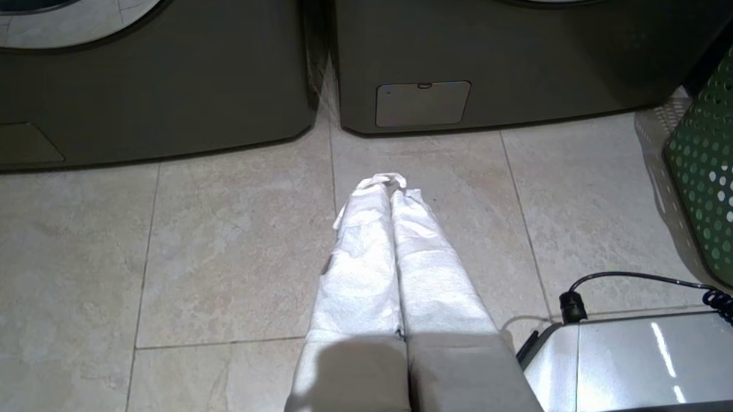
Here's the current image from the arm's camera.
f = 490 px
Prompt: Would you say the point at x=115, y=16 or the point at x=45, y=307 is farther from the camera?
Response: The point at x=45, y=307 is the farther one.

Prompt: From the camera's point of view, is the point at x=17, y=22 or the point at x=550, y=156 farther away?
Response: That's the point at x=550, y=156.

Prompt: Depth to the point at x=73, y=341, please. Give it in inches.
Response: It's roughly 30.4 in from the lens.

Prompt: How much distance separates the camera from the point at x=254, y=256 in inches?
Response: It's roughly 33.4 in from the lens.

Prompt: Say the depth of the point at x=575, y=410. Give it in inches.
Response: 20.0 in from the camera.

